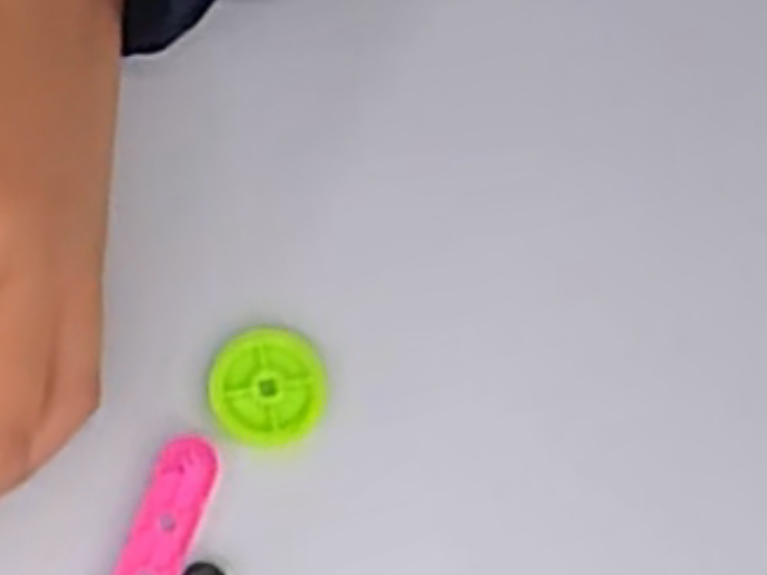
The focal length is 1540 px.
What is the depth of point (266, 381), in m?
0.320
